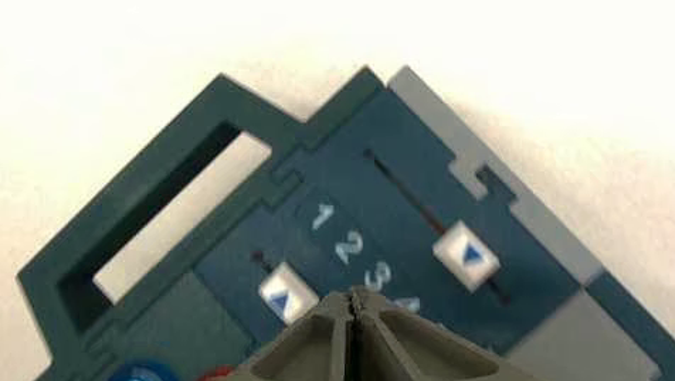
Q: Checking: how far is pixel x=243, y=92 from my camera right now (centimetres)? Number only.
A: 23.5
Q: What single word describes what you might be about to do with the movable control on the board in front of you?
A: Sliding
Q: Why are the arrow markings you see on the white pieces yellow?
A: The arrow markings on the white pieces are blue, not yellow.
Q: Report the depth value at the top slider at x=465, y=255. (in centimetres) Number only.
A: 21.3
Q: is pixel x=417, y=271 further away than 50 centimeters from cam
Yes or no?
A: No.
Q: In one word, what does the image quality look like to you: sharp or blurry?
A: Blurry
